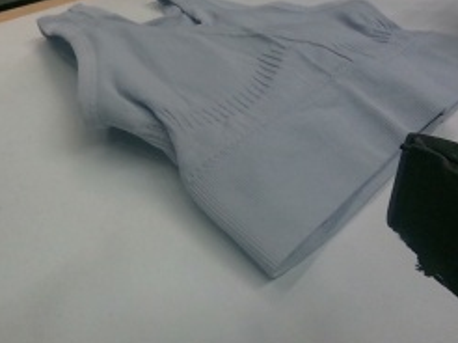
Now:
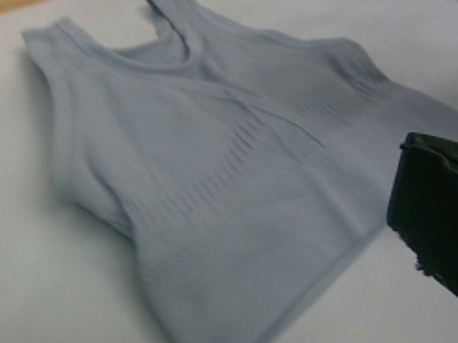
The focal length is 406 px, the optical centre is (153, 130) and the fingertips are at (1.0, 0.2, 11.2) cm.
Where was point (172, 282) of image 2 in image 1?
[218, 177]
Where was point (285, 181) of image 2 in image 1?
[319, 92]
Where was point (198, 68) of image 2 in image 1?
[212, 26]
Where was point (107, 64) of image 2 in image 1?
[123, 22]
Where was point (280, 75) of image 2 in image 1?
[293, 29]
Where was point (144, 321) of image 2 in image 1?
[194, 228]
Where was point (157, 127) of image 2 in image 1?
[181, 60]
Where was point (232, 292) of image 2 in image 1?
[285, 183]
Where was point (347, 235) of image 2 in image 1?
[393, 137]
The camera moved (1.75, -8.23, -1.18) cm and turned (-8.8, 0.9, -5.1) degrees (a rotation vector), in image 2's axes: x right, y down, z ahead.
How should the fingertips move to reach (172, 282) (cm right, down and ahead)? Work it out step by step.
Same point in image 1: (218, 177)
Lens distortion: small
With the camera's turn undone = (218, 177) rotated by (8.8, -0.9, 5.1) degrees = (209, 120)
Parallax in y = 120 − 282 = -162 px
Pixels from centre = 120 − 130 = -10 px
Depth = (focal length × move down − pixels from centre × move ahead) ÷ parallax = (406 × (-8.23) − (-10) × (-1.18)) ÷ (-162) = (-3341.38 − 11.8) ÷ (-162) = -3353.18 ÷ (-162) = 20.7 cm
Right of the camera = (x − centre x) × depth ÷ focal length = (172 − 153) × 20.7 ÷ 406 = 1.0 cm
Down from the camera = (y − centre y) × depth ÷ focal length = (282 − 130) × 20.7 ÷ 406 = 7.7 cm
From the fingertips = (right, down, depth) − fingertips = (1.0, 7.7, 20.7) − (1.0, 0.2, 11.2) = (0.0, 7.5, 9.5) cm
Would closing now pinch that exact spot? no
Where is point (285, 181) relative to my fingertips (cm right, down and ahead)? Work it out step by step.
Same point in image 1: (319, 92)
Lens distortion: small
With the camera's turn undone = (319, 92) rotated by (8.8, -0.9, 5.1) degrees = (321, 43)
Parallax in y = 43 − 181 = -138 px
Pixels from centre = 43 − 130 = -87 px
Depth = (focal length × move down − pixels from centre × move ahead) ÷ parallax = (406 × (-8.23) − (-87) × (-1.18)) ÷ (-138) = (-3341.38 − 102.66) ÷ (-138) = -3444.04 ÷ (-138) = 25.0 cm
Right of the camera = (x − centre x) × depth ÷ focal length = (285 − 153) × 25.0 ÷ 406 = 8.1 cm
Down from the camera = (y − centre y) × depth ÷ focal length = (181 − 130) × 25.0 ÷ 406 = 3.1 cm
From the fingertips = (right, down, depth) − fingertips = (8.1, 3.1, 25.0) − (1.0, 0.2, 11.2) = (7.1, 2.9, 13.8) cm
Would closing now pinch that exact spot? no
